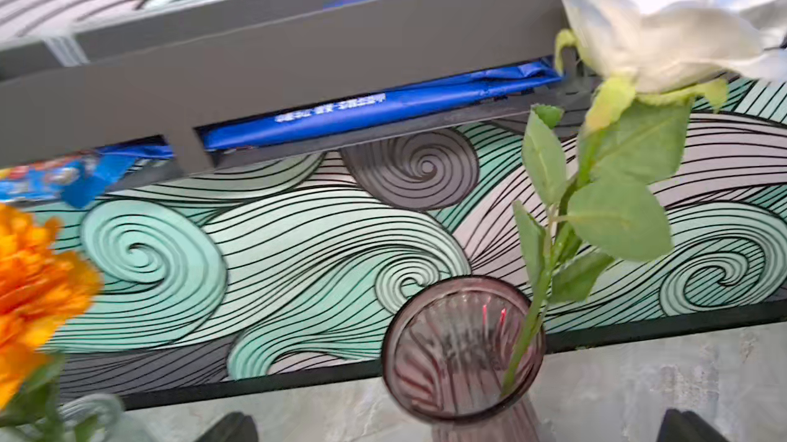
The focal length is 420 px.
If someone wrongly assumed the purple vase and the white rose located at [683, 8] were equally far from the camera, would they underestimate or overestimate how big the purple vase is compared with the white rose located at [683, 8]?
underestimate

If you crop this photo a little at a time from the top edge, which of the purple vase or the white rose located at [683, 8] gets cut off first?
the white rose

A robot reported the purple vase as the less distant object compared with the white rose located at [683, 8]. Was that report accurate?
no

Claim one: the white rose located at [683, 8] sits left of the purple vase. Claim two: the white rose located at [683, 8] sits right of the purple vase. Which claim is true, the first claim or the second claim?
the second claim

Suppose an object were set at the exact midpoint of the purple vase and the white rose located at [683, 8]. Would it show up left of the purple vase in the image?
no

